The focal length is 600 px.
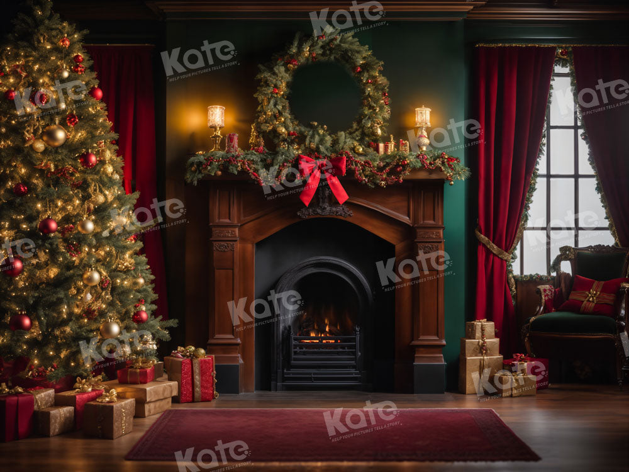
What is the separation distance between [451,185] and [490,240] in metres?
0.64

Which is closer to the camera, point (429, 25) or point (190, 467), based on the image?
point (190, 467)

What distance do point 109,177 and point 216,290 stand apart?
4.09 ft

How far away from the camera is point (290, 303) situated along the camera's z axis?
204 inches

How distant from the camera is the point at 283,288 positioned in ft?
16.8

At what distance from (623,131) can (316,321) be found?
10.9 ft

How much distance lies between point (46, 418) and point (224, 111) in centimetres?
271

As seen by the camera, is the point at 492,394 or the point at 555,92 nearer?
the point at 492,394

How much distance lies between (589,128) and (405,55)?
6.23ft

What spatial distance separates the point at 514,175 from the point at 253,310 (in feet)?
8.77

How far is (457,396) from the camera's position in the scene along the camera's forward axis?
4805mm

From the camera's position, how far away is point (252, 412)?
4246mm

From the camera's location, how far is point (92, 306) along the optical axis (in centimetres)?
425

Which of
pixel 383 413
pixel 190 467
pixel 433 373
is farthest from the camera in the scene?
pixel 433 373

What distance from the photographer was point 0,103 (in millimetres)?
4105

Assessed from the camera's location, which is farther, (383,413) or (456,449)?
(383,413)

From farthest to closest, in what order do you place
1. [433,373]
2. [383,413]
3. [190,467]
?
[433,373], [383,413], [190,467]

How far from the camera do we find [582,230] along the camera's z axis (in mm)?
5699

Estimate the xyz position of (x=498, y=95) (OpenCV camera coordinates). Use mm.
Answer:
(1696, -1290, 5500)

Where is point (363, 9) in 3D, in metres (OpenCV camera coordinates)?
(0.42, -1.95, 5.14)

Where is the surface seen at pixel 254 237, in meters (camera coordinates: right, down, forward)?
(-0.51, 0.01, 5.03)

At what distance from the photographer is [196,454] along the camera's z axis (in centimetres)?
332

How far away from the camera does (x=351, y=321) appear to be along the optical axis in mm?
5223
